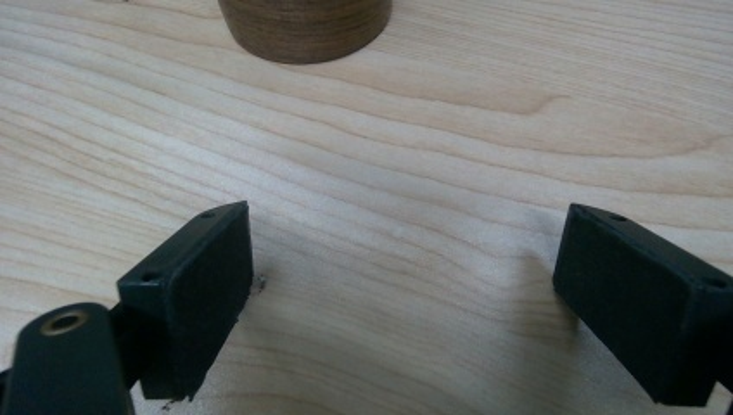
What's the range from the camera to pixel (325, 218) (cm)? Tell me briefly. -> From the lens, pixel (325, 218) is about 11.0 cm away.
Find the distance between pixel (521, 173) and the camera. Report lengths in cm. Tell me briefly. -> The distance from the camera to pixel (521, 173) is 11.7 cm.
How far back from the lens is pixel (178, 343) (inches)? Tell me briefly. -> The depth of pixel (178, 343) is 2.4 in.
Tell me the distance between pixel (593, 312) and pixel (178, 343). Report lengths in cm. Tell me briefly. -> The real-world distance between pixel (593, 312) and pixel (178, 343) is approximately 7.9 cm.
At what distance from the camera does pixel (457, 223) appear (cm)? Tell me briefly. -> Along the camera's viewing axis, pixel (457, 223) is 10.9 cm out.
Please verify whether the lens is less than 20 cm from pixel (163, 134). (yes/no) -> yes
